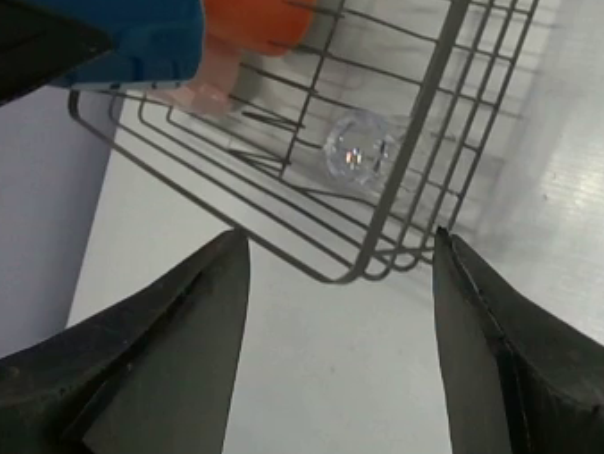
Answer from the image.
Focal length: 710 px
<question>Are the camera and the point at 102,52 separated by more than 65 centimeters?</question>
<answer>no</answer>
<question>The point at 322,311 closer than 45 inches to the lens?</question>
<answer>yes</answer>
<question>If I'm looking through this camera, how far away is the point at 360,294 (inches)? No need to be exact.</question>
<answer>20 inches</answer>
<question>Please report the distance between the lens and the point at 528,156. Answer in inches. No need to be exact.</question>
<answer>17 inches</answer>
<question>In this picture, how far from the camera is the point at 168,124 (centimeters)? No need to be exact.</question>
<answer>72 centimeters</answer>
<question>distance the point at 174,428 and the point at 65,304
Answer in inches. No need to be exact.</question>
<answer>32 inches</answer>
